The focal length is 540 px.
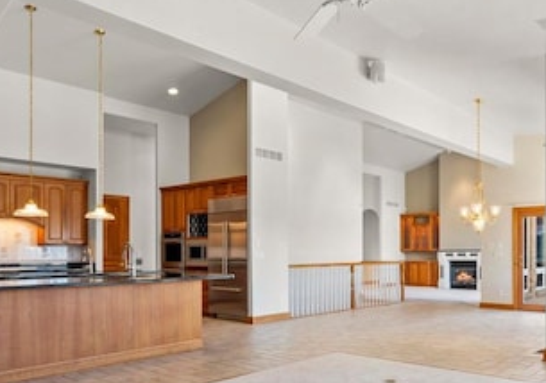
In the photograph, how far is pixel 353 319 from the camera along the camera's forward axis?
8664 mm

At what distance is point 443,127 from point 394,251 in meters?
7.50

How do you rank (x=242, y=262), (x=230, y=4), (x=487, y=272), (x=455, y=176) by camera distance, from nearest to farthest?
1. (x=230, y=4)
2. (x=242, y=262)
3. (x=487, y=272)
4. (x=455, y=176)

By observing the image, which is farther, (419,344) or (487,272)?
(487,272)

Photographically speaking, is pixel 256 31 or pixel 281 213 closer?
pixel 256 31

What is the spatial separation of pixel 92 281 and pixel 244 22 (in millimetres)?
2886

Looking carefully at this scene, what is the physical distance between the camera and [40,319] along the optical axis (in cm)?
525

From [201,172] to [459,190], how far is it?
19.8ft

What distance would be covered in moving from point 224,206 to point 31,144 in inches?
112

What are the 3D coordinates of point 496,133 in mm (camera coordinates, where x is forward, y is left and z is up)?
(9630, -4162, 1098)

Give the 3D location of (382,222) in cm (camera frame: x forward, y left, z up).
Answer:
(1479, -308, -88)

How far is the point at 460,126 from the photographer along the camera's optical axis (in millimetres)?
8492

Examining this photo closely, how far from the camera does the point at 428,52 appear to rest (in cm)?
597

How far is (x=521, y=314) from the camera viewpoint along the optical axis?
29.6 ft

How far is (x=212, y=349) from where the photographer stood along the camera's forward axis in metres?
6.30

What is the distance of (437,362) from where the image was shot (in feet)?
16.9

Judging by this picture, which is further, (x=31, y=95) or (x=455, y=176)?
(x=455, y=176)

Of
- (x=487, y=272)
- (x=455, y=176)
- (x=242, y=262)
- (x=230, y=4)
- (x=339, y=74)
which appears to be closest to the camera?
(x=230, y=4)

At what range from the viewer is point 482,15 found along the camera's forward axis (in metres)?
4.80

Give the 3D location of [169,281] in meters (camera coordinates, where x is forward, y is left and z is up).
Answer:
(6.26, 1.11, -1.03)

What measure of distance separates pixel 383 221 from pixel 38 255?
28.4 feet

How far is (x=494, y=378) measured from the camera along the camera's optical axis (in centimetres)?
441

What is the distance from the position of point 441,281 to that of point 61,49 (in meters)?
10.7
